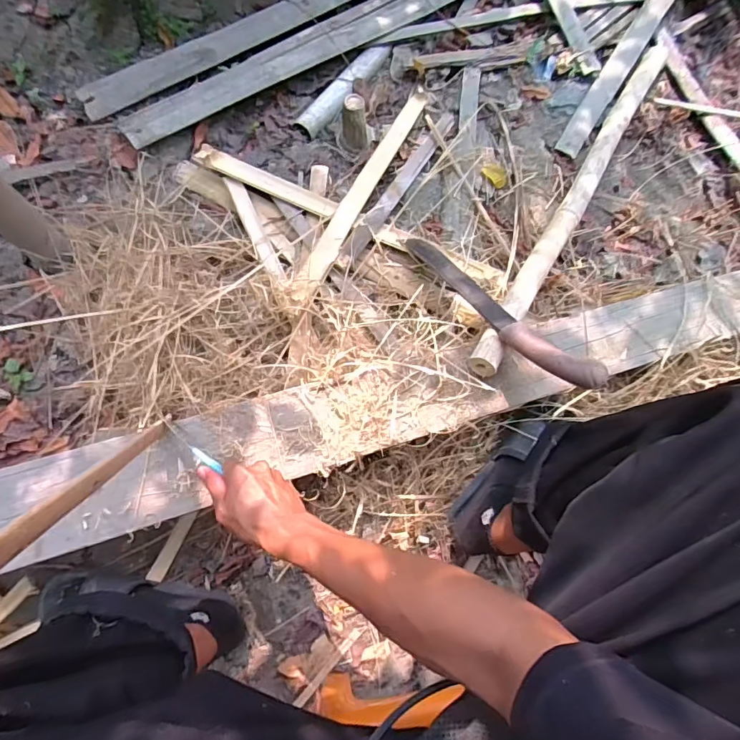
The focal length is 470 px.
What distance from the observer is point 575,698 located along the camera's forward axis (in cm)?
23.6

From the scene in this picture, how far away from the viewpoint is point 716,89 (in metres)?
1.038

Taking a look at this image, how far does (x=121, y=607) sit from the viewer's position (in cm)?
46.1

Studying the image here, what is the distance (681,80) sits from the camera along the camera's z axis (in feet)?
3.374

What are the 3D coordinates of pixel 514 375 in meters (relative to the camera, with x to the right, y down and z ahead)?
(0.201, 0.007, 0.660)

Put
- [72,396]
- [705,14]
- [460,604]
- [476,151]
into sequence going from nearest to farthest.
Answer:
[460,604], [72,396], [476,151], [705,14]

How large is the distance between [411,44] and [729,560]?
1.084m

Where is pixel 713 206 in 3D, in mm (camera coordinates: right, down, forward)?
(677, -322, 932)

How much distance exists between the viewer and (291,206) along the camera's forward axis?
0.822 meters

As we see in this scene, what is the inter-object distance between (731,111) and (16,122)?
143.6 cm

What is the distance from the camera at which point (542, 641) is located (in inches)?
10.94

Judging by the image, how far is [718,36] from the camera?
3.658ft

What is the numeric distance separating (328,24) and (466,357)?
78.0 centimetres

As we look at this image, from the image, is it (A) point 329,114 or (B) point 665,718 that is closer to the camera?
(B) point 665,718

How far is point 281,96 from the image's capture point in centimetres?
94.9

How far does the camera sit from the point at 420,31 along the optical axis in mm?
1000

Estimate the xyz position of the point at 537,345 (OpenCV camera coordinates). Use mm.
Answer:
(200, -30, 567)

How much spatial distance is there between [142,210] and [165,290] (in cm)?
15.7

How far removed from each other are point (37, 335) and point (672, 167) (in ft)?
3.999

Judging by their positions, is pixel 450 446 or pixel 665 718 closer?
pixel 665 718

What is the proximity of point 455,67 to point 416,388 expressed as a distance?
2.463ft

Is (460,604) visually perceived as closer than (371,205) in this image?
Yes

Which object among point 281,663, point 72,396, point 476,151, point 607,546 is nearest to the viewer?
point 607,546
